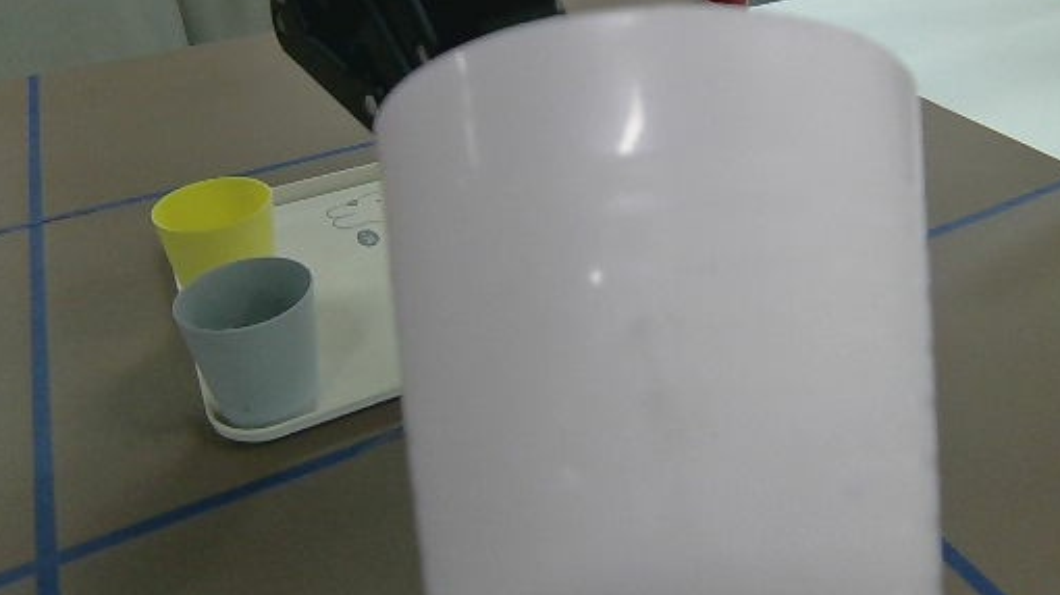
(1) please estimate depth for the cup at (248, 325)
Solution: 594 millimeters.
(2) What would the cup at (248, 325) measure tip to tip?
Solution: 100 millimeters.
